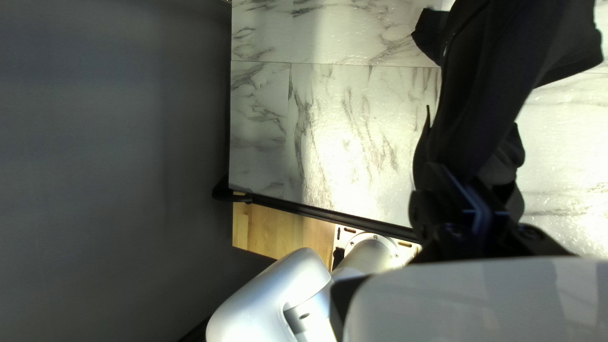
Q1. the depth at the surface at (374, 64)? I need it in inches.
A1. 26.0 inches

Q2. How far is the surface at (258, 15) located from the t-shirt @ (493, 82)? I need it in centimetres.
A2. 71.1 centimetres

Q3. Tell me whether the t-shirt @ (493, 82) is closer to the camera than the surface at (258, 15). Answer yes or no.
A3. Yes

